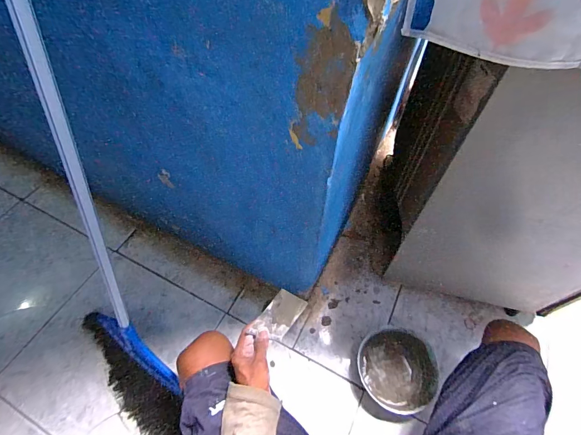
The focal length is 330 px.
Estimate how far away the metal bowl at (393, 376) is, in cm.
81.3
